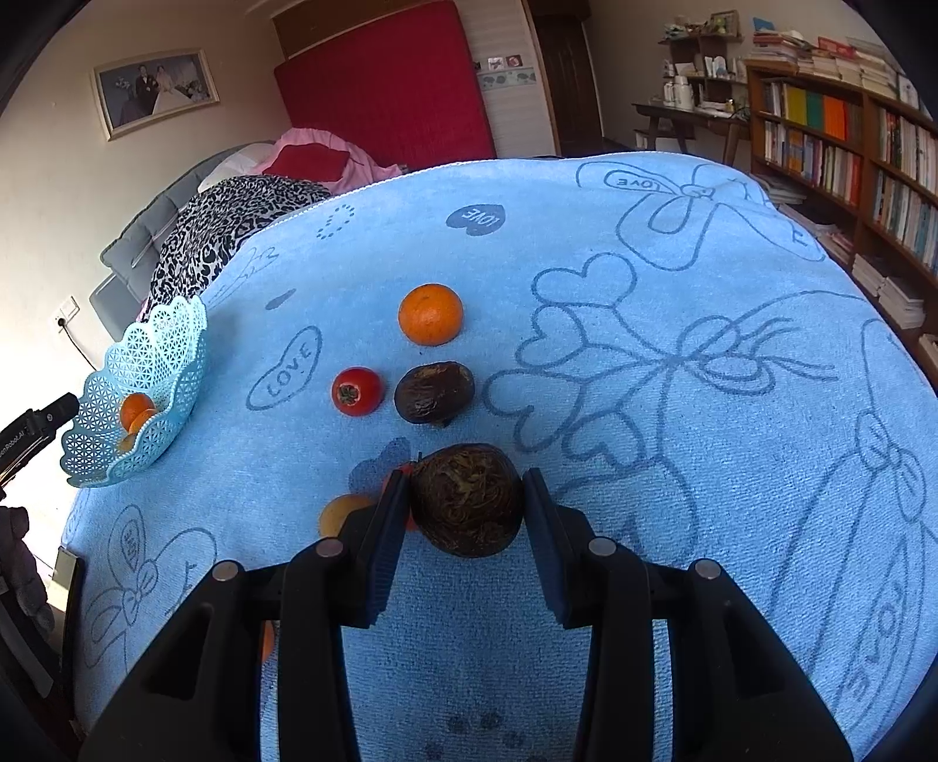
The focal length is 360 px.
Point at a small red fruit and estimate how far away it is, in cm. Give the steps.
Pixel: (356, 390)
Edges: (331, 391), (383, 391)
Size in the image = 383 - 331 = 52 px
Real size ≈ 2.8 cm
Distance from the camera = focal length · real size / size in the image = 360 · 2.8 / 52 = 19.4 cm
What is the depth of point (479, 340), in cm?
21.7
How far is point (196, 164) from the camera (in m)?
1.54
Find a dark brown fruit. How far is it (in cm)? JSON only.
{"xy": [467, 496], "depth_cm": 10.9}
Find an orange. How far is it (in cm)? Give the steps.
Pixel: (431, 310)
Edges: (398, 314), (463, 314)
Size in the image = 463 - 398 = 65 px
Real size ≈ 4.0 cm
Distance from the camera = focal length · real size / size in the image = 360 · 4.0 / 65 = 22.2 cm
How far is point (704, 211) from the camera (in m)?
0.25
